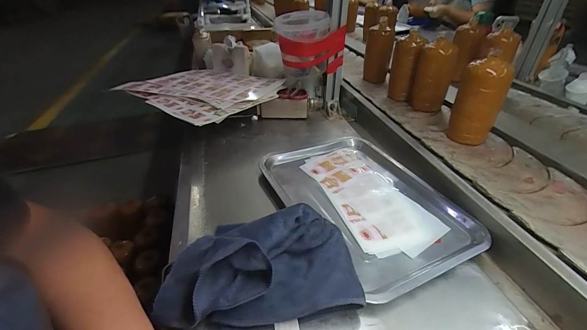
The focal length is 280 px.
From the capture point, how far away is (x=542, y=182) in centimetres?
52.1

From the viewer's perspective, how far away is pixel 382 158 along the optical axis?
617 millimetres

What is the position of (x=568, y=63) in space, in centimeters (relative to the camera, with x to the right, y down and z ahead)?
(90.1, -33.2, 93.4)

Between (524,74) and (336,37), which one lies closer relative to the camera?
(336,37)

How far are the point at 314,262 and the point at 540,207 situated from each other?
0.396 meters

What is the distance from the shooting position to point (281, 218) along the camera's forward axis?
0.358 m

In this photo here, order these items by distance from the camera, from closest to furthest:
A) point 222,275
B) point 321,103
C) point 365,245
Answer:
point 222,275 < point 365,245 < point 321,103

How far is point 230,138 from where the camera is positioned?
70.3 centimetres

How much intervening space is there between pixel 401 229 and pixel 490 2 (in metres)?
2.138

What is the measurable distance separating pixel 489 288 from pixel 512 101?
681 millimetres

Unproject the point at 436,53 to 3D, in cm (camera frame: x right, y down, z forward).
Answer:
(36.5, -28.5, 72.8)

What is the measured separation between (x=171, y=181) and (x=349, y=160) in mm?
1709

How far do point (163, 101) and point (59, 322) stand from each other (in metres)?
0.560

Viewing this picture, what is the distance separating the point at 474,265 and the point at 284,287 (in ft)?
0.915

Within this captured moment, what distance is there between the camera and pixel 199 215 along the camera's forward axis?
18.42 inches

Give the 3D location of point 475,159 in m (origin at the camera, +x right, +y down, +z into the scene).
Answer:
(0.376, -0.011, 0.588)

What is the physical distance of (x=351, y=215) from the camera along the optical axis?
475mm

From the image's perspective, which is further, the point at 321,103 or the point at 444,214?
the point at 321,103

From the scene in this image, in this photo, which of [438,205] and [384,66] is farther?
[384,66]

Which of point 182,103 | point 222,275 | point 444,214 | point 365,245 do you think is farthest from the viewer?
point 182,103

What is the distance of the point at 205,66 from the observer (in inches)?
38.21

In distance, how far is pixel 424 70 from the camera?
76.1 cm

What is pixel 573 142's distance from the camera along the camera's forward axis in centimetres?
64.7
